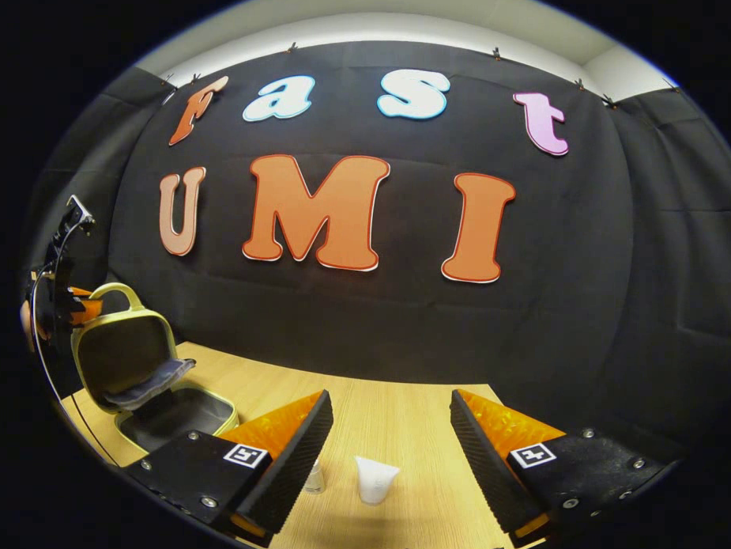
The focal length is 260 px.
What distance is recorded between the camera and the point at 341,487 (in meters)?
0.30

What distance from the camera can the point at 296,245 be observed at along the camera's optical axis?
2.058 ft

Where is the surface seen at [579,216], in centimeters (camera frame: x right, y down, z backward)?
(60.1, -21.2, -54.4)

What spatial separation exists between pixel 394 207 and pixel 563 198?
18.90 inches

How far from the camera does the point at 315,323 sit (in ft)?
2.20

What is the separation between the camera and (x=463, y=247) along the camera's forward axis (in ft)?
1.95

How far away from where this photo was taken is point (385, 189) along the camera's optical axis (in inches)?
22.98

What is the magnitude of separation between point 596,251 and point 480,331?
472mm

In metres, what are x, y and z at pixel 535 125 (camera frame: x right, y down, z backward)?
(0.462, -0.502, -0.507)

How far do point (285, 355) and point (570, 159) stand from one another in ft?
3.53

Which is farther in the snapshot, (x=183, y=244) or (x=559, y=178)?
(x=183, y=244)

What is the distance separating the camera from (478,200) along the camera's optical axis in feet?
1.87

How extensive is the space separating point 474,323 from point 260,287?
0.58 metres

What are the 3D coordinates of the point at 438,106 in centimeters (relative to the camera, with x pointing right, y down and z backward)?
(17.9, -50.8, -53.3)

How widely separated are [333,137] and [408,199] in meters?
0.27

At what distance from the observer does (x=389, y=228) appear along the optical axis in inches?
23.64

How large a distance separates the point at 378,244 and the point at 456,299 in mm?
247

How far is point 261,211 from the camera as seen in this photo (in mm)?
620

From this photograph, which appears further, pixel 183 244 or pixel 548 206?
pixel 183 244

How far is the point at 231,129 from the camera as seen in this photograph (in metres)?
0.59
